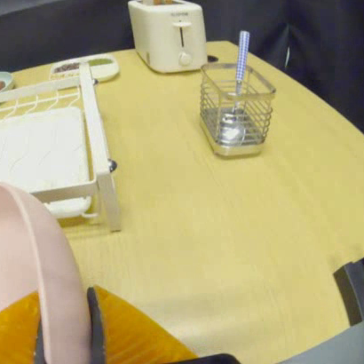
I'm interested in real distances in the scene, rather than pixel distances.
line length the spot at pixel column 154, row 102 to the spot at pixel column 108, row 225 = 29.3 centimeters.
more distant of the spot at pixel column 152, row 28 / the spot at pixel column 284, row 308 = The spot at pixel column 152, row 28.
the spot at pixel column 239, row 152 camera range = 37.1 centimeters.
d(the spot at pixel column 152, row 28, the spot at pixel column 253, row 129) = 32.3 centimeters.
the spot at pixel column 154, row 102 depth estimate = 48.9 centimeters.
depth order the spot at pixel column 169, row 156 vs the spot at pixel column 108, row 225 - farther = The spot at pixel column 169, row 156.
